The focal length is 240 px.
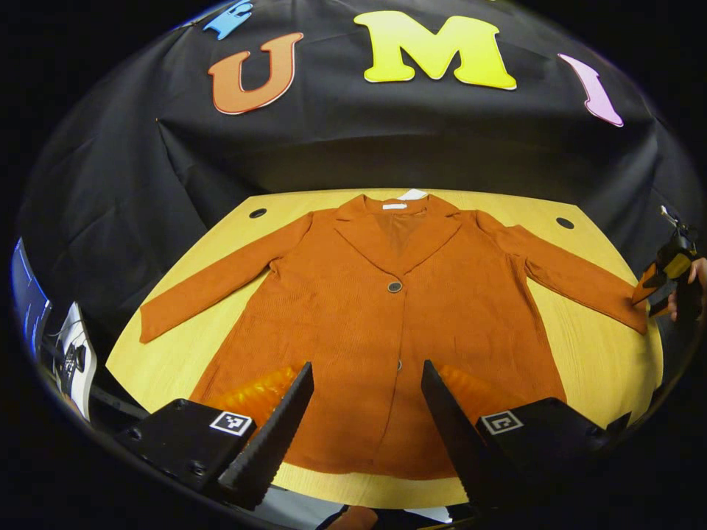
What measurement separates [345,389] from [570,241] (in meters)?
0.54

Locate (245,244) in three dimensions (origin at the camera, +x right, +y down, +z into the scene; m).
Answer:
(-0.250, -0.056, 0.503)

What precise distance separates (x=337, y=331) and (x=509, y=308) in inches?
9.29

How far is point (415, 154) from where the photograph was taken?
49.7 cm

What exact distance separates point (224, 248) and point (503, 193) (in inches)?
28.47

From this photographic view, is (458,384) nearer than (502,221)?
Yes

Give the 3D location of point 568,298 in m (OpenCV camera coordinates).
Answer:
(0.339, 0.058, 0.253)

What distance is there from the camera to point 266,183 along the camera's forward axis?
0.67 m

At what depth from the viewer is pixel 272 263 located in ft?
1.35

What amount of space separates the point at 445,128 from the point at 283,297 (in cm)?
52.1

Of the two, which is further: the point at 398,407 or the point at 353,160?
the point at 353,160

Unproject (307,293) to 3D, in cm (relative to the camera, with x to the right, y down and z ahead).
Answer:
(-7.0, 4.8, 34.9)

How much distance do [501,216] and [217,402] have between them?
1.863ft

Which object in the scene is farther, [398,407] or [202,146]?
[202,146]

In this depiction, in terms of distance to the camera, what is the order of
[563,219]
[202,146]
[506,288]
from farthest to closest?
[202,146]
[563,219]
[506,288]

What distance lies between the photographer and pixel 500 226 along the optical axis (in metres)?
0.40

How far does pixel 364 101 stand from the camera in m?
0.41

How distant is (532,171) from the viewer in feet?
1.36

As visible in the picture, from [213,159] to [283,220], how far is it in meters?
0.41

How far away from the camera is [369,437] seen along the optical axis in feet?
0.57

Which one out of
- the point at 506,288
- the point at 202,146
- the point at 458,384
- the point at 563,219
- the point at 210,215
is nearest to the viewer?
the point at 458,384

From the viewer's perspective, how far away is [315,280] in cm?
36.7

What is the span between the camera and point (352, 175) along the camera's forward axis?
0.59 m
